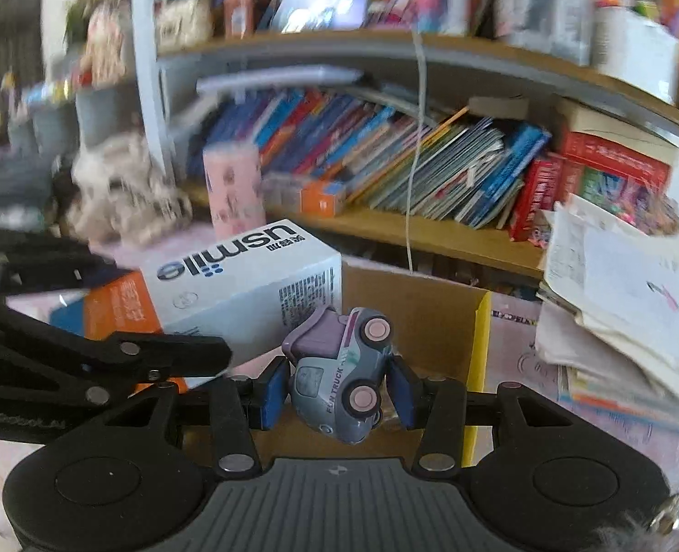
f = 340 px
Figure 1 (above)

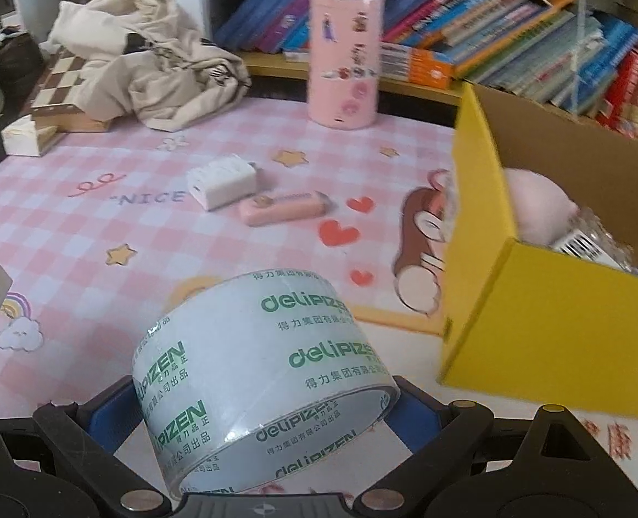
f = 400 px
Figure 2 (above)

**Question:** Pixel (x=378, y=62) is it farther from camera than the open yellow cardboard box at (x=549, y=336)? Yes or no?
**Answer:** Yes.

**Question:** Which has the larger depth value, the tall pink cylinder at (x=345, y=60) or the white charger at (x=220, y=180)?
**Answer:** The tall pink cylinder.

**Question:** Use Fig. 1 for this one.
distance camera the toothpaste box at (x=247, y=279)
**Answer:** I'd estimate 6 inches.

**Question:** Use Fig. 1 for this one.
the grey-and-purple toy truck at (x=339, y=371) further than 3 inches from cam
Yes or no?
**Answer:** Yes.

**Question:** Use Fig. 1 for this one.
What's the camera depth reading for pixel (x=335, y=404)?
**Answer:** The depth is 5 inches.

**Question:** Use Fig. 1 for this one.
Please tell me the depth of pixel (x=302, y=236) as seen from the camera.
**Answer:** About 7 inches from the camera.

